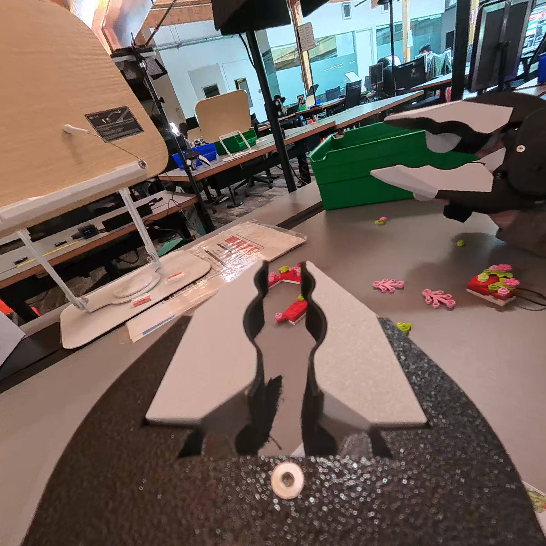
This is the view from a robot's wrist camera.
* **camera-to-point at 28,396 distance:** 301 millimeters
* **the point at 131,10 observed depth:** 4170 millimeters
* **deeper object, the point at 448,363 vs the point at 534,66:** The point at 534,66
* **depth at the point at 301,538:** 40 millimeters
